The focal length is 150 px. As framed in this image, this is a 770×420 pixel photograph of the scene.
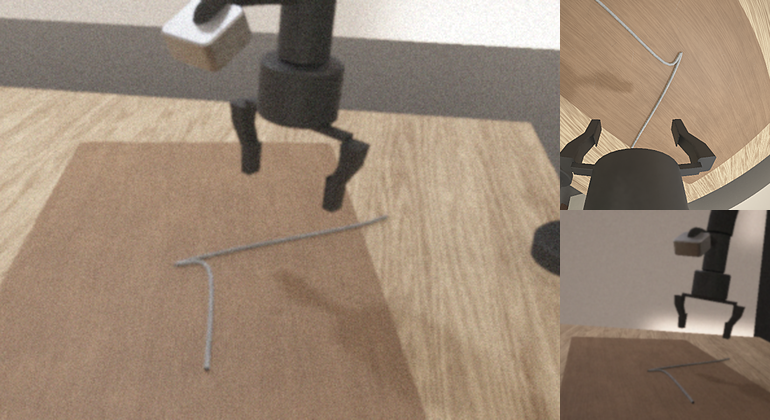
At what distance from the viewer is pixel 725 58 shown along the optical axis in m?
0.231

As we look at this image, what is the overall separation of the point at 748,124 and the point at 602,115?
322mm

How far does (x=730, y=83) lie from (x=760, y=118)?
16.2cm

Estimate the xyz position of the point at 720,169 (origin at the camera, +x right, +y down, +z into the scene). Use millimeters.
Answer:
(168, 181, 393)

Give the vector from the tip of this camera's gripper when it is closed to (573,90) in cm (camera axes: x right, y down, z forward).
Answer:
(-10.4, -4.5, 3.2)

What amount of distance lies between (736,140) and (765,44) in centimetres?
23.1

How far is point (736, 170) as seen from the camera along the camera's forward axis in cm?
43.2

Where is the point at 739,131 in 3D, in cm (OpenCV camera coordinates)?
(18.1, 6.0, 32.9)

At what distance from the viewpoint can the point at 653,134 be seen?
268mm

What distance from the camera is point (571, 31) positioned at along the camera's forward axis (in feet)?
0.504

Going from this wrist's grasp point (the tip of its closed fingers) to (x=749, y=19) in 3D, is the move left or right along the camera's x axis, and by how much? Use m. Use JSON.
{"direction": "right", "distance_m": 0.188}

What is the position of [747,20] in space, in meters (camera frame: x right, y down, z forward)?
(0.152, -0.141, 0.208)

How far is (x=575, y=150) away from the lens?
4.05 inches

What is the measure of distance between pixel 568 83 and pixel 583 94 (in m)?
0.028

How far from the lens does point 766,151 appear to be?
440mm

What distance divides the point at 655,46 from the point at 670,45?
2.2 cm

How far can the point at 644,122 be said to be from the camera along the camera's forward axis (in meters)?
0.250

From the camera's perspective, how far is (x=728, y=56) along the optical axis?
230 mm

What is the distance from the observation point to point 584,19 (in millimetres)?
152

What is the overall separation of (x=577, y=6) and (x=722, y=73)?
24.4 cm
